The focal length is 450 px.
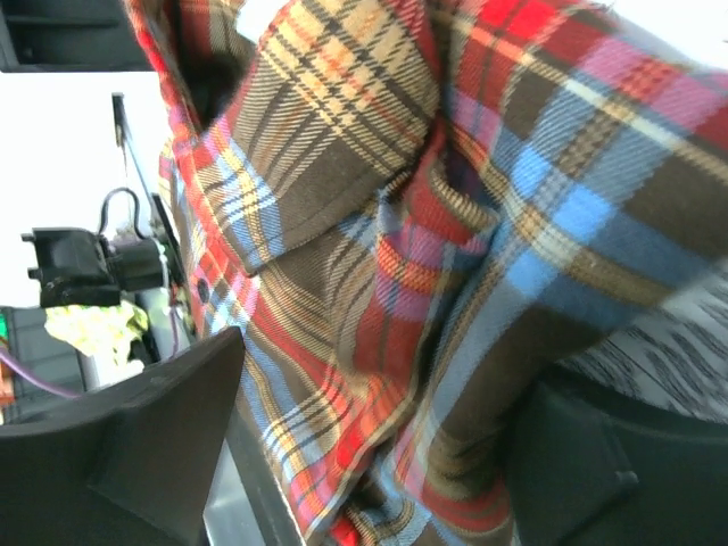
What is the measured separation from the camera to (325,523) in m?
0.161

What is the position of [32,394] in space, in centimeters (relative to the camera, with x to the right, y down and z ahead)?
(-166.5, 58.2, 221.5)

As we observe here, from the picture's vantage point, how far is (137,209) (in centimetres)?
68.0

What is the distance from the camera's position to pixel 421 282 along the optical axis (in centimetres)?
10.3

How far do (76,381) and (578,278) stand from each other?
2.798 m

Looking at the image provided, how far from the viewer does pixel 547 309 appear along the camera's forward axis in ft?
0.285

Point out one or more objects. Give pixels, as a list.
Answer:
- plaid cloth (455,171)

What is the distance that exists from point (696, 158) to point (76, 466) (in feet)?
0.341

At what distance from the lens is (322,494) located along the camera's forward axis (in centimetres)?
15.7

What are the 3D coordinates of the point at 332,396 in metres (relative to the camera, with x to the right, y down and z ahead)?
(-0.011, 0.042, 0.159)

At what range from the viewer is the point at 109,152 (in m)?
0.754

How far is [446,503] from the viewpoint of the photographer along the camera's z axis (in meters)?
0.120

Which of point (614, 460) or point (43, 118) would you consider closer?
point (614, 460)

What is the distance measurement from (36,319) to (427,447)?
2972 mm

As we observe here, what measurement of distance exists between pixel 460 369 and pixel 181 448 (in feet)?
0.218

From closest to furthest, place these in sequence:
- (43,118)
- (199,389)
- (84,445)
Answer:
(84,445) < (199,389) < (43,118)

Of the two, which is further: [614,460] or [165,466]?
[165,466]

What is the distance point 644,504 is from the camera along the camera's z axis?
0.063m
